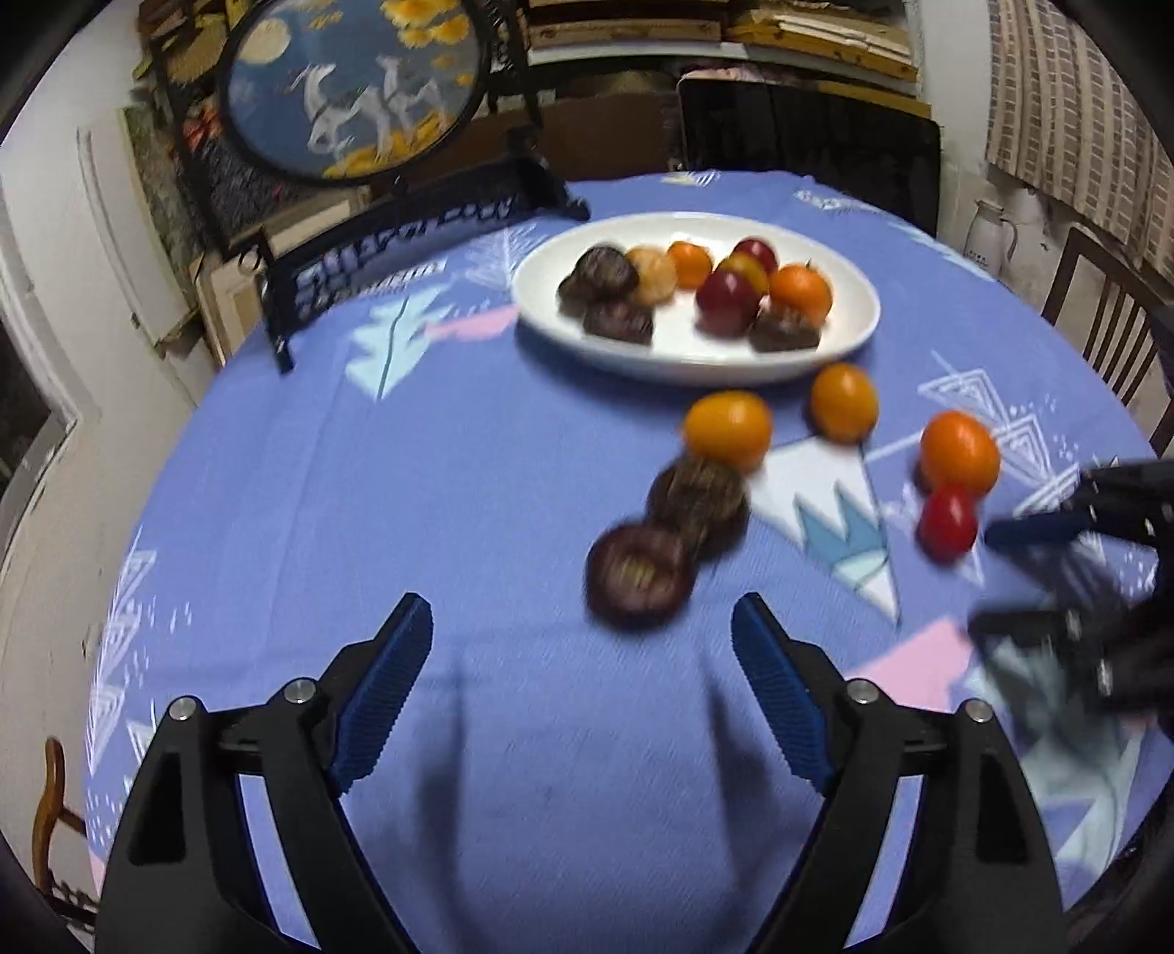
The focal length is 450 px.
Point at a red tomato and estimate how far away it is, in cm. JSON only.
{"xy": [947, 528], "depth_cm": 14.2}
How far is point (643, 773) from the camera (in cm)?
12.4
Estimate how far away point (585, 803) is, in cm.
11.9
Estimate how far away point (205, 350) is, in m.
1.056
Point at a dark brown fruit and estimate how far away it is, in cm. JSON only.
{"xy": [698, 498], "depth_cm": 16.8}
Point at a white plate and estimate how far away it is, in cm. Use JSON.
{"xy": [662, 362], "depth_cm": 20.6}
